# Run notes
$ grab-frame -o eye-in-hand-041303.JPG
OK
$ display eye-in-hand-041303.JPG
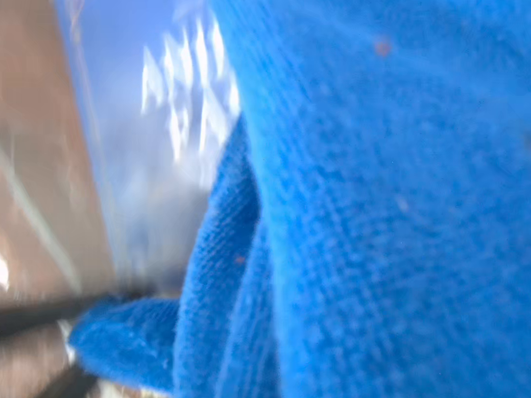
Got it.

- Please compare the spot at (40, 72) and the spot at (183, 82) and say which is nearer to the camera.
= spot at (183, 82)
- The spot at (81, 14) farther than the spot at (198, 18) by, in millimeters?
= 37
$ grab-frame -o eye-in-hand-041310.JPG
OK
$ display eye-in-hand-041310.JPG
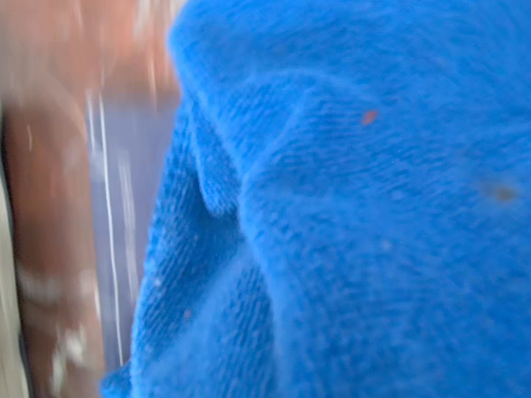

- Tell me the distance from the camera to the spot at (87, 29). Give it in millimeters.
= 125
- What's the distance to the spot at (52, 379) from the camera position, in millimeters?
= 176
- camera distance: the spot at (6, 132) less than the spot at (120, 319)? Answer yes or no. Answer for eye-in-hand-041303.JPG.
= No
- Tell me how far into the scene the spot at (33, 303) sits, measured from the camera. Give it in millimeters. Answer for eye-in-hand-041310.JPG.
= 170
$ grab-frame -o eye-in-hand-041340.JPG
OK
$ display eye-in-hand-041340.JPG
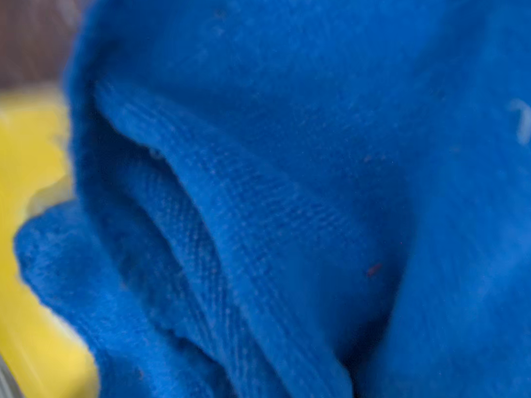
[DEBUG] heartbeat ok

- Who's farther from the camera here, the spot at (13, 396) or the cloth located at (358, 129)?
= spot at (13, 396)
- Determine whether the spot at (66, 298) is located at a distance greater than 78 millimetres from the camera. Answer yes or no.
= Yes
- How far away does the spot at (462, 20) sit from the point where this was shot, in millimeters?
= 63
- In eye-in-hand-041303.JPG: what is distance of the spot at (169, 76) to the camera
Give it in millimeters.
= 126
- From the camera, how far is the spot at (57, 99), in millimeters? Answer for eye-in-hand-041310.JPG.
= 138
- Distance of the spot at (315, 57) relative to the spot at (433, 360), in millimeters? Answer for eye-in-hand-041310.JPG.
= 68
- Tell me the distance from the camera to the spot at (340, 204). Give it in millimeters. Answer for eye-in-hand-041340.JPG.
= 78
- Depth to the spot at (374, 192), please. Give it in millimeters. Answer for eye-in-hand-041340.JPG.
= 77
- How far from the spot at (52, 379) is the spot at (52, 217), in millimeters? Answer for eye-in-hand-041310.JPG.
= 78
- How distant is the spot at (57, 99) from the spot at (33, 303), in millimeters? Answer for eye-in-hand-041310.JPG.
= 91
